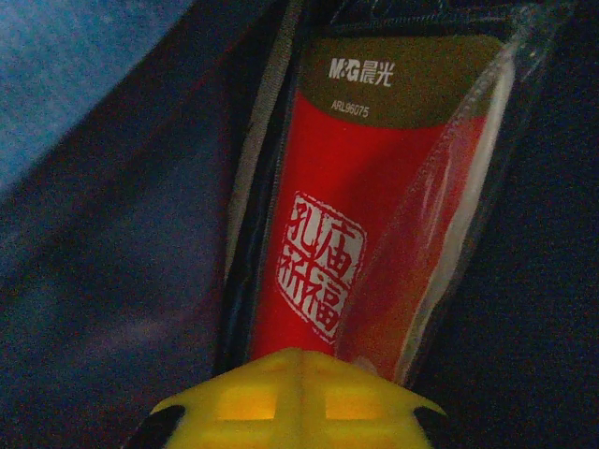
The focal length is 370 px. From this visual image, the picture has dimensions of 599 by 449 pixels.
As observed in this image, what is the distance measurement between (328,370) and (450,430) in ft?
0.089

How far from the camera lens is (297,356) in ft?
0.277

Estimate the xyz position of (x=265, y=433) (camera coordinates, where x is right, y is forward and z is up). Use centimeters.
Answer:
(-0.5, 5.7, -3.2)

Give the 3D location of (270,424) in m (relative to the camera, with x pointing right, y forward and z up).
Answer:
(-0.005, 0.059, -0.032)

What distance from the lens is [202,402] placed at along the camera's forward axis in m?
0.065

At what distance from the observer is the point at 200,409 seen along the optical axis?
0.063 metres

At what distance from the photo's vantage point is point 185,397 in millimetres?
67

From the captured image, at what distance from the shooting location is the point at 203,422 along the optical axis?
0.060 m

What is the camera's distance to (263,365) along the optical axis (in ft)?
0.265

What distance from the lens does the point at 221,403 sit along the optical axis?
6.8 centimetres

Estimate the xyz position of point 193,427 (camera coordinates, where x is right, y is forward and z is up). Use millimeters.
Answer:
(-17, 58, -32)

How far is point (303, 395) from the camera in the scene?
0.068 meters

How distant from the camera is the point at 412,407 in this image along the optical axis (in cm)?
6.4
